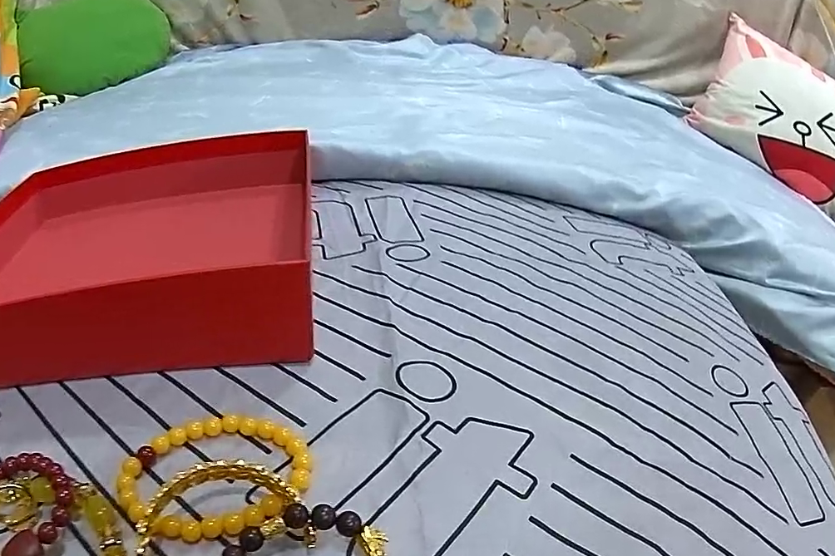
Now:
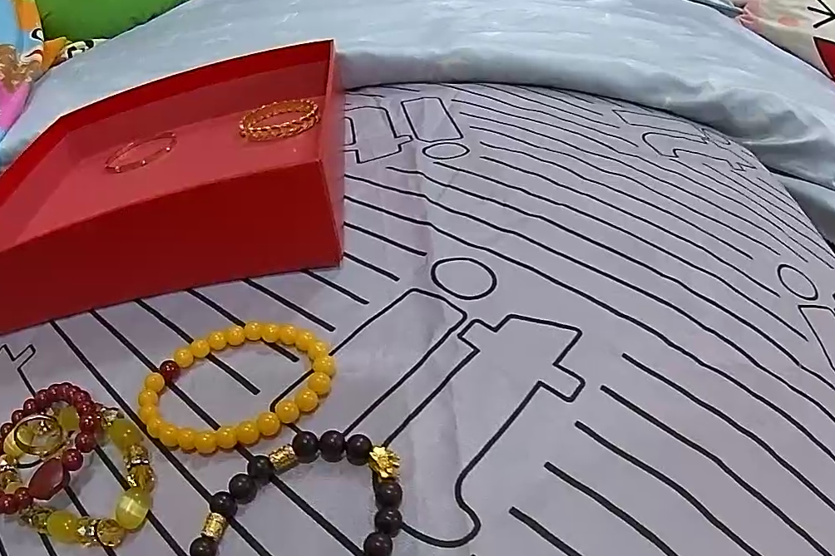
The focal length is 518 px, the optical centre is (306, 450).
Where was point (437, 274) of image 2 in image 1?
[401, 376]
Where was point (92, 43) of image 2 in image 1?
[64, 98]
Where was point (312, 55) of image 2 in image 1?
[286, 143]
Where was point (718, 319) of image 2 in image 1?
[657, 420]
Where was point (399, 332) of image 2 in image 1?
[368, 429]
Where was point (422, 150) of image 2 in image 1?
[385, 250]
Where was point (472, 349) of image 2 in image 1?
[435, 449]
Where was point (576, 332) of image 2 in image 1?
[529, 435]
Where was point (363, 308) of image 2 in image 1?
[333, 406]
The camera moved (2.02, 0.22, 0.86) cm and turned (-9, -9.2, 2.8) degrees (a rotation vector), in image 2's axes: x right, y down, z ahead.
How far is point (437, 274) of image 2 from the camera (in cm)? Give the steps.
Same point in image 1: (401, 376)
Lens distortion: too large to triangulate
Estimated depth ≈ 19.3 cm
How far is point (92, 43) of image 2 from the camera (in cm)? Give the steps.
Same point in image 1: (64, 98)
Lens distortion: too large to triangulate
Estimated depth ≈ 68.5 cm
